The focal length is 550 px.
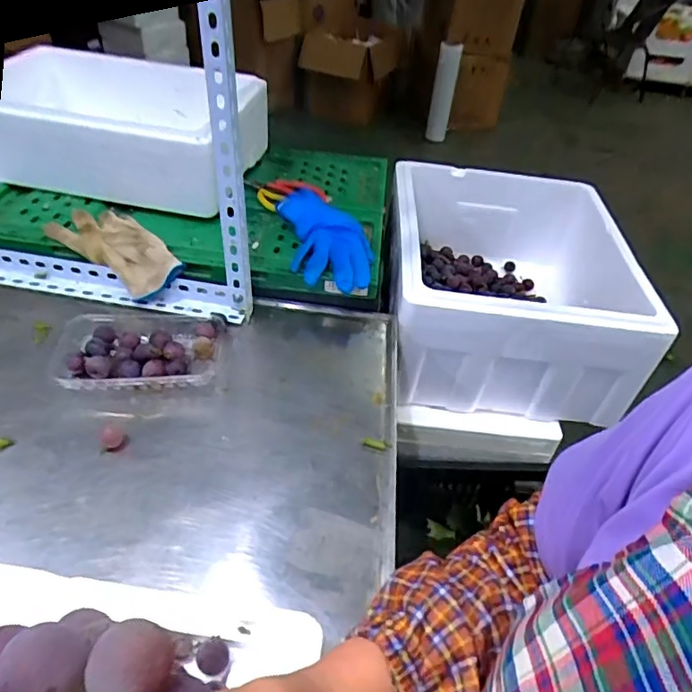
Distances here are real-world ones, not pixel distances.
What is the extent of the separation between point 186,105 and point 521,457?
0.774m

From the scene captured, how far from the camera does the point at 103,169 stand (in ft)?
2.557

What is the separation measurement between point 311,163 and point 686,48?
178.4 centimetres

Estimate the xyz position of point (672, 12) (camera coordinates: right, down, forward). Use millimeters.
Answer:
(1042, -1062, 1767)

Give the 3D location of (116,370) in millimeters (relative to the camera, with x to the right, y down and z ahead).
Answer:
(-256, 28, 620)

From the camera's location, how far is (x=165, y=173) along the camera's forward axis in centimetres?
76.6

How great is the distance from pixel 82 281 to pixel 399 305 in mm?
422

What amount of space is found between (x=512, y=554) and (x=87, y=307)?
23.28 inches

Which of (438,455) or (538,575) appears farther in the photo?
(438,455)

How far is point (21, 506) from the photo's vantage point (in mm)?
518

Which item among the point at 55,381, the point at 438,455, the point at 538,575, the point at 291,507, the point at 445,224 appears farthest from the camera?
the point at 445,224

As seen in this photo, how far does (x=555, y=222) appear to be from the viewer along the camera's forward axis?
0.980 metres

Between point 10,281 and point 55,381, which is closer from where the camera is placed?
point 55,381

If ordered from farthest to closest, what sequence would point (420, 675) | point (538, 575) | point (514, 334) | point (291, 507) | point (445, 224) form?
point (445, 224)
point (514, 334)
point (291, 507)
point (538, 575)
point (420, 675)

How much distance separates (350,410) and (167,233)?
1.219ft

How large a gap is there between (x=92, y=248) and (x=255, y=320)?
0.228 metres

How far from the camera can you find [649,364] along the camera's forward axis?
0.745 metres

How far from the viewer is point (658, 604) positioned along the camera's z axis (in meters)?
0.186

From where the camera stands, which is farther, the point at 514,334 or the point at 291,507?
the point at 514,334

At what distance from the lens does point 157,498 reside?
1.735 feet

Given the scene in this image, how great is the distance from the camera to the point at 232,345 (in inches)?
26.81

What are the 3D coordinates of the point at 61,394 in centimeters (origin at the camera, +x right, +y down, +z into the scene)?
(-31.0, 5.3, 60.4)

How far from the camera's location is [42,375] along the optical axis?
0.614 meters
